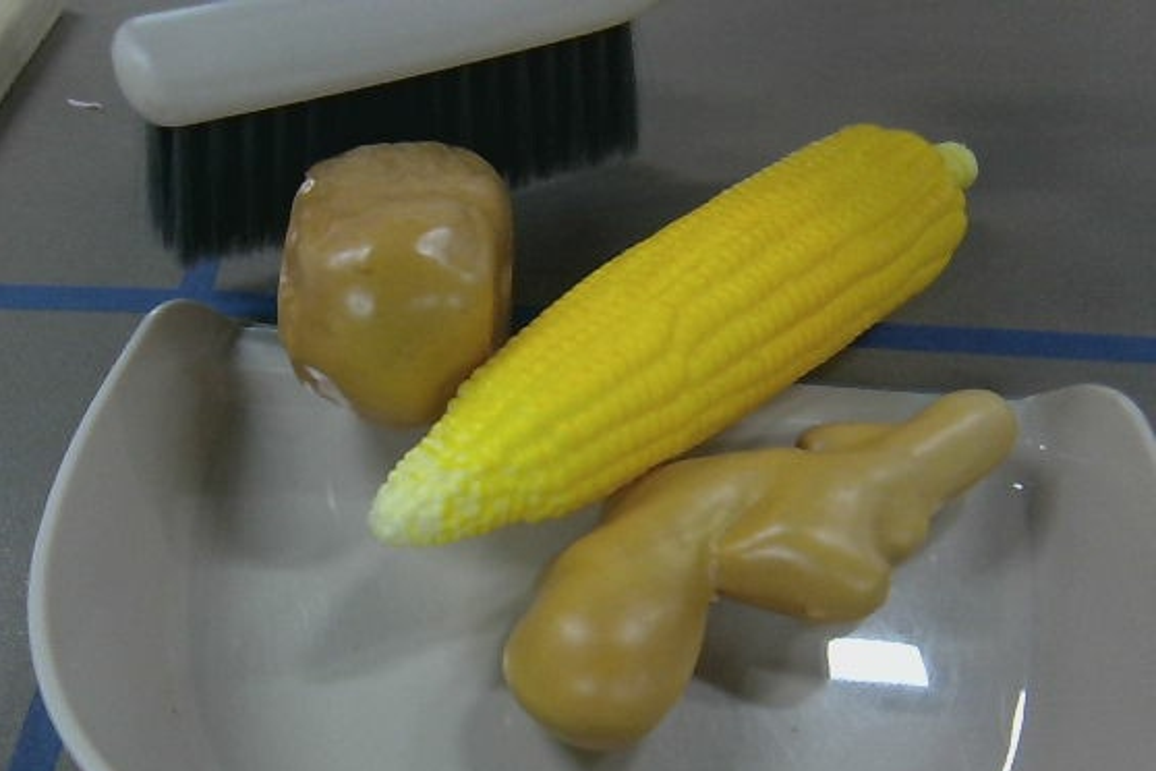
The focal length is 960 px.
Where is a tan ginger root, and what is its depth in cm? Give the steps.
Location: (798, 529)
Opposite edges: (508, 679), (1007, 408)
Size in the image = √((1007 - 508)² + (679 - 408)²) = 568 px
True size ≈ 12.4 cm
Depth = focal length × true size / size in the image = 960 × 12.4 / 568 = 21.0 cm
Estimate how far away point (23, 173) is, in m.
0.316
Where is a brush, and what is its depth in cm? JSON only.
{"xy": [251, 92], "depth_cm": 20.6}
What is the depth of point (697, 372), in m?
0.213
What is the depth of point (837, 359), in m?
0.266
